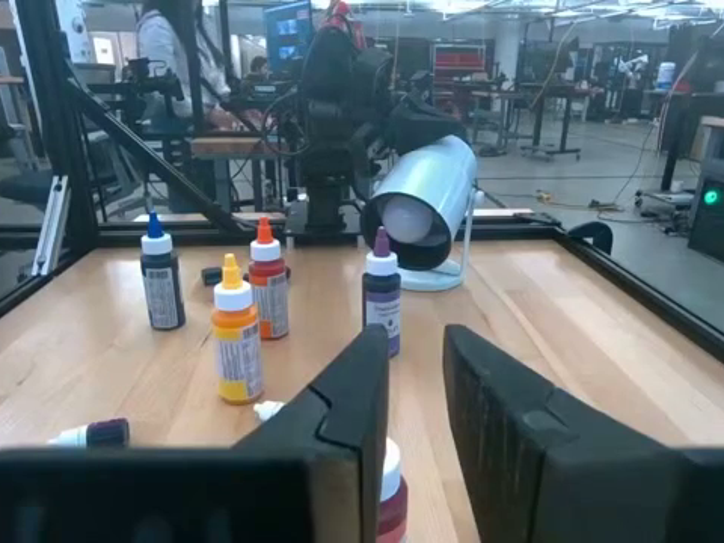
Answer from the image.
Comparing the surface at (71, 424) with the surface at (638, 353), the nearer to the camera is the surface at (71, 424).
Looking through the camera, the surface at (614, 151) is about 427 centimeters away.
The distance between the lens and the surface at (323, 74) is 62 centimeters.
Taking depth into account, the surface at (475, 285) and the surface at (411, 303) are 10 centimeters apart.
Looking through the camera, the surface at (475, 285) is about 61 centimeters away.
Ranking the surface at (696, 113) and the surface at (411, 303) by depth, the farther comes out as the surface at (696, 113).
